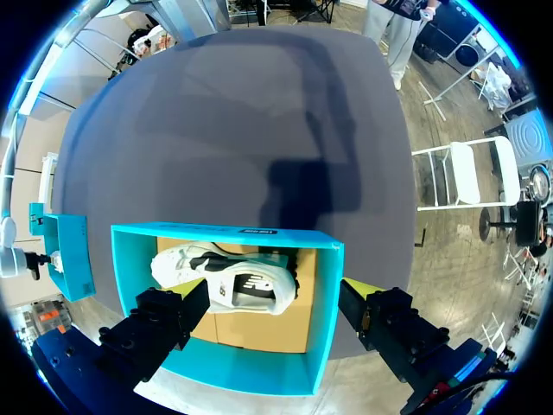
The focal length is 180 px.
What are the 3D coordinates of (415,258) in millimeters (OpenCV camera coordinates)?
(1065, 362, 1055)

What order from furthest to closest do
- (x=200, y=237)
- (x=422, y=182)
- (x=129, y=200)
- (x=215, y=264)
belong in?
(x=422, y=182), (x=129, y=200), (x=215, y=264), (x=200, y=237)

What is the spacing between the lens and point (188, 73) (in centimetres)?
37.2

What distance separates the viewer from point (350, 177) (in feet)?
1.118

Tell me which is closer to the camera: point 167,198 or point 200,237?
point 200,237

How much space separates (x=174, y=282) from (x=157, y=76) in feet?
2.016

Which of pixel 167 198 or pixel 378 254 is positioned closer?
pixel 378 254

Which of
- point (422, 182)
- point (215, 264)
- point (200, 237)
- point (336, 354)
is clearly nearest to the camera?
point (200, 237)

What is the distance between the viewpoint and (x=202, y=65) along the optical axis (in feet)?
1.214

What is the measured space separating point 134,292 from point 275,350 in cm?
33.4

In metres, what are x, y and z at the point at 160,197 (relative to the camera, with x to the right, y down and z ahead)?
(-0.267, -0.032, 0.366)

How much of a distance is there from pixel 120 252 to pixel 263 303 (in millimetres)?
276

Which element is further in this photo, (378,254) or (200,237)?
(378,254)

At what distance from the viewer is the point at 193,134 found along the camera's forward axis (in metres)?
0.364

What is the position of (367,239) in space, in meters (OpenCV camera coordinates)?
(0.189, 0.058, 0.336)

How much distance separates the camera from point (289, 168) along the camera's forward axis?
0.349m

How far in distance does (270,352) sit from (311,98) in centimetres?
58.7

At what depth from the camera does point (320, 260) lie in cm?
30.7

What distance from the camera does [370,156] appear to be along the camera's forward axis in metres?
0.339

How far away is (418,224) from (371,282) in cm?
114.1

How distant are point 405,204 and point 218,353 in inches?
21.24

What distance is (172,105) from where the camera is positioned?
0.371 m

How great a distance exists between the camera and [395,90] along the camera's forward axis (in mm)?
337
